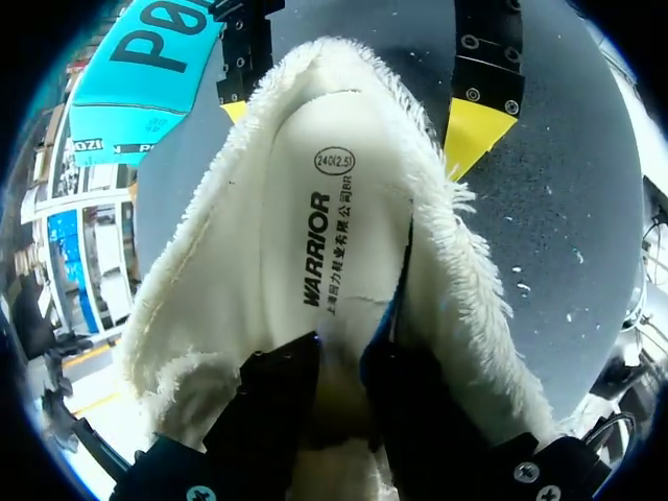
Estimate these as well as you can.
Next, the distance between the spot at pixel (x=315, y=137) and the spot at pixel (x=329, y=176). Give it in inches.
0.7 in.
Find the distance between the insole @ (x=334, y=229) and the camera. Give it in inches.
3.5 in.
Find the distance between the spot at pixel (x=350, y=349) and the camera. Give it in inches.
3.7 in.
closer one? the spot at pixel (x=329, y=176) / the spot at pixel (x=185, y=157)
The spot at pixel (x=329, y=176).
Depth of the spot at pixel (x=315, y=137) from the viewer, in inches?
3.2 in.
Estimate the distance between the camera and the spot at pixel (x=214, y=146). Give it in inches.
5.6 in.
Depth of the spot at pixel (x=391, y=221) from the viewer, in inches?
3.2 in.
